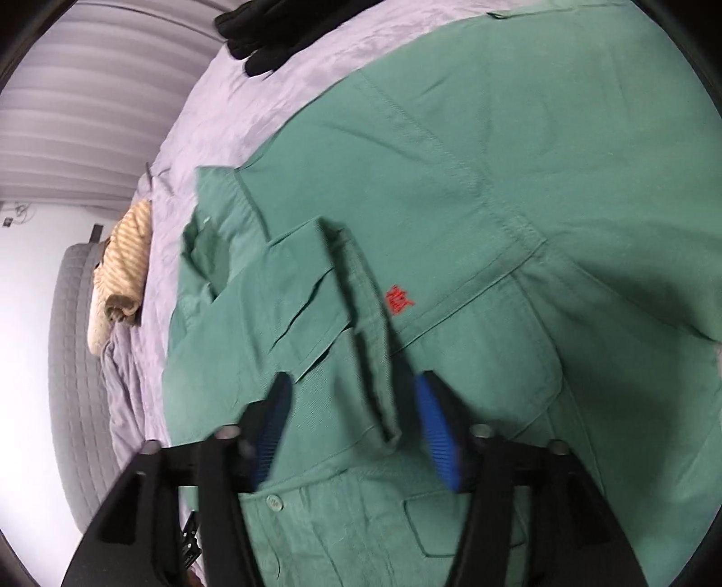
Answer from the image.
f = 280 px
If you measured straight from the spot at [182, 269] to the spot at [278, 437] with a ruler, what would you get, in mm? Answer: Roughly 258 millimetres in a straight line.
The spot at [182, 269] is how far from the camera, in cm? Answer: That's 26.9 centimetres.
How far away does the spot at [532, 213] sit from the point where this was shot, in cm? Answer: About 8.3 centimetres from the camera.
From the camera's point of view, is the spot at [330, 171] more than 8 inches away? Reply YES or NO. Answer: NO
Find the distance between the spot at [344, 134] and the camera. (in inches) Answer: I'd estimate 5.4 inches.
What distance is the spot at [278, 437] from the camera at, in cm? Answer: That's 9.3 centimetres.
